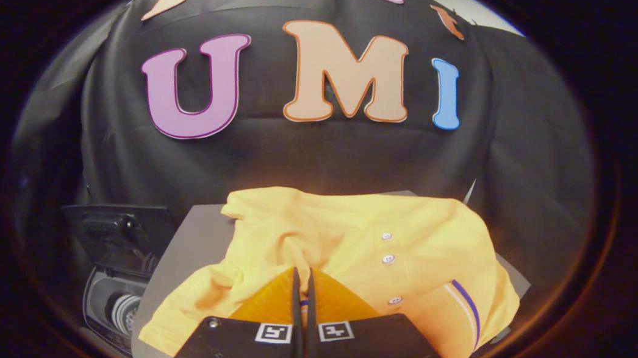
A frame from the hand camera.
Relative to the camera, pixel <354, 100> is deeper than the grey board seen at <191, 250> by 25.0cm.
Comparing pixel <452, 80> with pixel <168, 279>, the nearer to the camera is pixel <168, 279>.
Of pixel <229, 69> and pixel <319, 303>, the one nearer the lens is pixel <319, 303>.
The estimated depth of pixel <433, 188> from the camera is 62.9cm.
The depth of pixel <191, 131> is 42.3cm.
